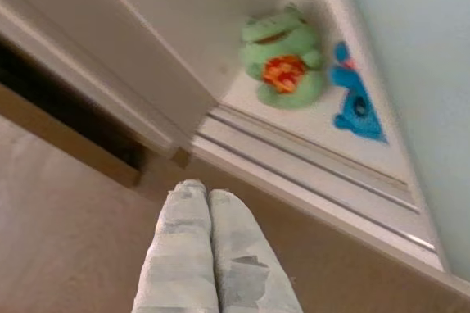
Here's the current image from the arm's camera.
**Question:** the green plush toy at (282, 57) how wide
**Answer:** Probably around 12.1 centimeters.

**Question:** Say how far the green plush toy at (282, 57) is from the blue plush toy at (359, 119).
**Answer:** 18.1 centimeters or so.

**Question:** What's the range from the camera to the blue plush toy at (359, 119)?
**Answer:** 77.4 centimeters or so.

